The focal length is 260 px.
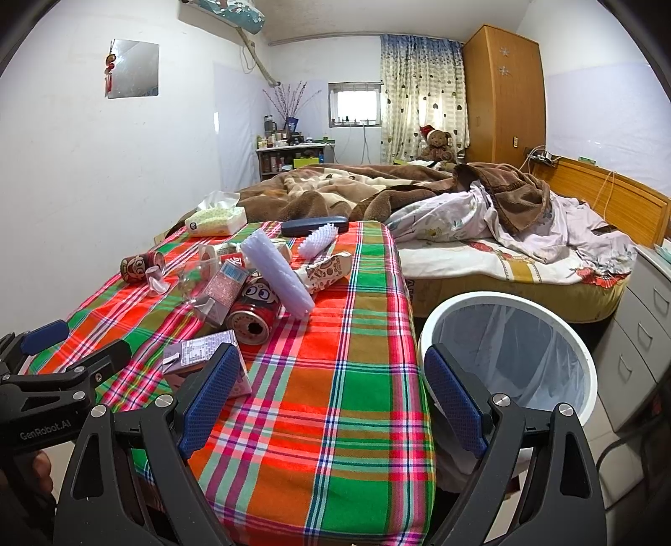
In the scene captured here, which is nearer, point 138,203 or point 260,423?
point 260,423

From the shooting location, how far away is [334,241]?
0.506 m

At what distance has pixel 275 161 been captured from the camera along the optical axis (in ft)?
7.819

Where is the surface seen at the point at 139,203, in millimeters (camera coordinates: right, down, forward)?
(-1036, -409, 1091)

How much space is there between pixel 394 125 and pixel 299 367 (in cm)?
267.7

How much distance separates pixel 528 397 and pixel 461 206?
2.099ft

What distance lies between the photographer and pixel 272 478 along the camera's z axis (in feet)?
0.464

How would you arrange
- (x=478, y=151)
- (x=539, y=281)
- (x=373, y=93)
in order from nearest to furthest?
(x=539, y=281) < (x=478, y=151) < (x=373, y=93)

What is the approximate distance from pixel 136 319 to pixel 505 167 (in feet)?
4.684

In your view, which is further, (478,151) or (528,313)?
(478,151)

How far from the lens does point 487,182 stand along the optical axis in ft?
2.666

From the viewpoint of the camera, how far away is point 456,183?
899mm

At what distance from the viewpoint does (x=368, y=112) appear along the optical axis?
7.675 ft

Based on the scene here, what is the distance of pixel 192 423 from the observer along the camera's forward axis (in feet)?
0.216

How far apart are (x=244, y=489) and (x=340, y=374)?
135 millimetres

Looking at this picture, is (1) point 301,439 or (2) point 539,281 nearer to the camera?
(1) point 301,439

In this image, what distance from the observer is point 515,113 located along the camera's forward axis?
1325mm

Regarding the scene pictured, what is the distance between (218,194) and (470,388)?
667 millimetres

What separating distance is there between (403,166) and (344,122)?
1349mm

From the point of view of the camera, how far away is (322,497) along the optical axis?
128 millimetres

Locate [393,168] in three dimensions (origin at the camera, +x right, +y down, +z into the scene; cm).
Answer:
(42.5, -71.8, 155.0)

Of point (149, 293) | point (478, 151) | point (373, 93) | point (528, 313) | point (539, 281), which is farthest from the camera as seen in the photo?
point (373, 93)

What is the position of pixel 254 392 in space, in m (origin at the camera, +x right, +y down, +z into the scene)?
(-0.068, 0.104, 0.212)
